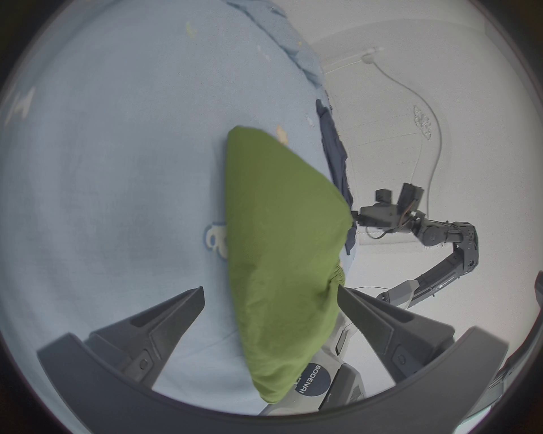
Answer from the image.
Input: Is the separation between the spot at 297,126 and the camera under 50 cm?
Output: yes
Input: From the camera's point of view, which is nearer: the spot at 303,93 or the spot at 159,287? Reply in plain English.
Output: Closer: the spot at 159,287
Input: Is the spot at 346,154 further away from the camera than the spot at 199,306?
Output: yes
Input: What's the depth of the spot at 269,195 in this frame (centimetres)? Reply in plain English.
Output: 13.1 cm from the camera.
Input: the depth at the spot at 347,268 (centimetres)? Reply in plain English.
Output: It's 56.1 cm away.
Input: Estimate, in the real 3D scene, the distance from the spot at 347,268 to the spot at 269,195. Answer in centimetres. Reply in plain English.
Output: I'd say 58.7 cm.
